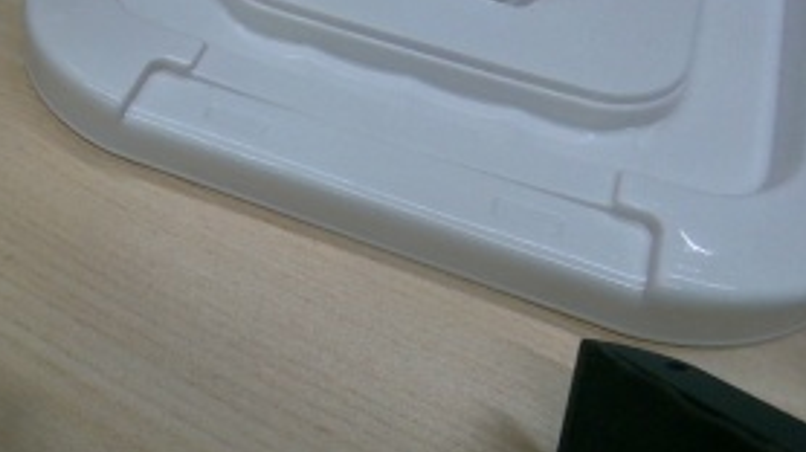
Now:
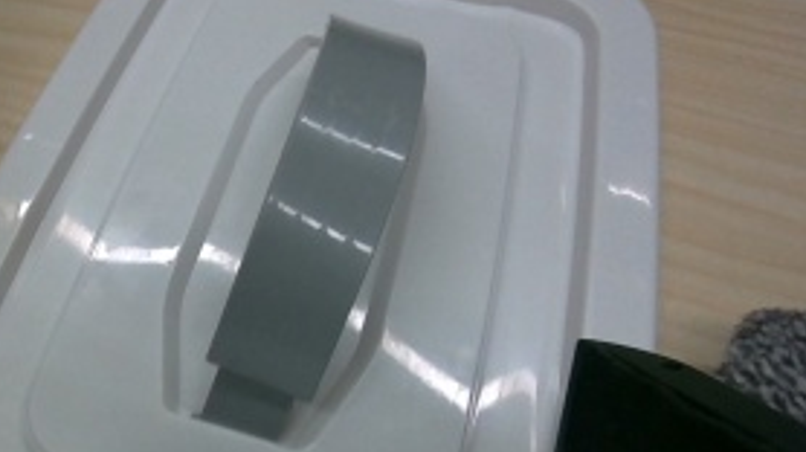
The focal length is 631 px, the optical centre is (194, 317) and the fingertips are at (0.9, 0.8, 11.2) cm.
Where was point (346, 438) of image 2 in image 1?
[571, 1]
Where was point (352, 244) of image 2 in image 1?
out of view
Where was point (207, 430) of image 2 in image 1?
out of view
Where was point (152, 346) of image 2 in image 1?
out of view
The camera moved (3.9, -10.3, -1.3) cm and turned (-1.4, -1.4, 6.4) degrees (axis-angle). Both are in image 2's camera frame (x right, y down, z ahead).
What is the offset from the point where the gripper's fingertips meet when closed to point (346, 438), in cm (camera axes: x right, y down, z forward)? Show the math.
Match in image 1: (571, 1)
Lens distortion: small
With the camera's turn undone = (571, 1) rotated by (1.4, 1.4, -6.4) degrees = (558, -66)
Disparity in y = -66 - 438 = -504 px
Pixels from centre = -66 - 317 = -383 px
Depth = (focal length * move down - pixels from centre * move ahead) / disparity = (631 * (-10.3) - (-383) * (-1.3)) / (-504) = (-6499.3 - 497.9) / (-504) = -6997.2 / (-504) = 13.9 cm
Right of the camera = (x - centre x) * depth / focal length = (346 - 194) * 13.9 / 631 = 3.3 cm
Down from the camera = (y - centre y) * depth / focal length = (438 - 317) * 13.9 / 631 = 2.7 cm
From the fingertips = (right, down, depth) - fingertips = (3.3, 2.7, 13.9) - (0.9, 0.8, 11.2) = (2.4, 1.9, 2.7) cm
Between the fingers? no
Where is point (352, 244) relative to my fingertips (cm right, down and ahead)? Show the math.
Match in image 1: out of view, so can't triangulate
Estimated depth: about 12.6 cm
Right of the camera = (x - centre x) * depth / focal length = (352 - 194) * 12.6 / 631 = 3.2 cm
Down from the camera = (y - centre y) * depth / focal length = (244 - 317) * 12.6 / 631 = -1.5 cm
From the fingertips = (right, down, depth) - fingertips = (3.2, -1.5, 12.6) - (0.9, 0.8, 11.2) = (2.3, -2.3, 1.4) cm
Between the fingers? no
